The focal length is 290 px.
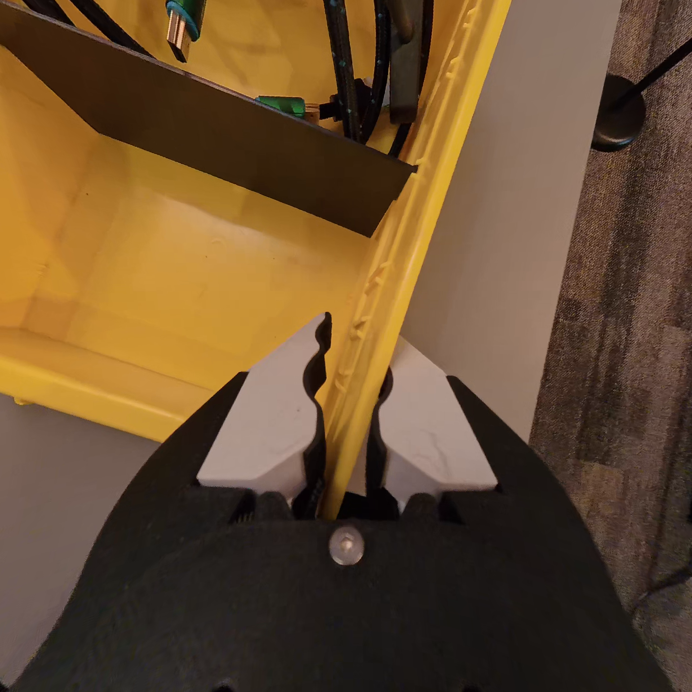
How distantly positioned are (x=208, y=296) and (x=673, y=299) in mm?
1428

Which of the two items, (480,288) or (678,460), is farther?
(678,460)

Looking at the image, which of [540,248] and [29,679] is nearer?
[29,679]

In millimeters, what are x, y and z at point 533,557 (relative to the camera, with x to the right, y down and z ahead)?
(33, 38, 52)

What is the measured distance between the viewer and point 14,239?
0.507 ft

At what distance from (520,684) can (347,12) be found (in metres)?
0.294

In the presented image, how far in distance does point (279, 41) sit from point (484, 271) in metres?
0.199

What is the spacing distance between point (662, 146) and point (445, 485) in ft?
5.146

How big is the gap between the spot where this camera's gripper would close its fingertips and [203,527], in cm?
11.3

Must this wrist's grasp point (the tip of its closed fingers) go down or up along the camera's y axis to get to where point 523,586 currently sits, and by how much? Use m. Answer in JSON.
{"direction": "down", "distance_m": 0.052}

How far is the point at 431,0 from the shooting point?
0.129 meters

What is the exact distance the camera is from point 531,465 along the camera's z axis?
6.7 centimetres

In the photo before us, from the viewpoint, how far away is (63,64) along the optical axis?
0.412ft

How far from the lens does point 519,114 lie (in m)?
0.206

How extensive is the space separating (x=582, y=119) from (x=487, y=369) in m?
0.194

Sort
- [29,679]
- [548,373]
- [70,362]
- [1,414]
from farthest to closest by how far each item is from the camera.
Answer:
[548,373] > [1,414] > [70,362] > [29,679]

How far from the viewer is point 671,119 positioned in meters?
0.992

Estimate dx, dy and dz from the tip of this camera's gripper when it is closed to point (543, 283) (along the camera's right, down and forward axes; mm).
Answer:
(138, -29, 52)

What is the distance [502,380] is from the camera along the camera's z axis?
0.200 meters

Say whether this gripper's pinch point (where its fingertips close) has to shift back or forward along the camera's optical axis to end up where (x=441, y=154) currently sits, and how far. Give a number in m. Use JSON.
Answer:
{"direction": "back", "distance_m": 0.051}

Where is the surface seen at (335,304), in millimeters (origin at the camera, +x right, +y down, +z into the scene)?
(-7, -27, 188)

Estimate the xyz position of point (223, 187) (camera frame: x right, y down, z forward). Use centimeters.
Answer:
(-7.7, -9.9, 18.1)

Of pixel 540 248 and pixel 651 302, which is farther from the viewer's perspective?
pixel 651 302

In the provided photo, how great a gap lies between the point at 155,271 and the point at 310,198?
106 millimetres

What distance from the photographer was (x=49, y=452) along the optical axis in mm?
177

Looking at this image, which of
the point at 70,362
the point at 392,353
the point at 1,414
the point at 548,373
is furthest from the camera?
the point at 548,373

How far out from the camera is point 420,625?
0.135 ft
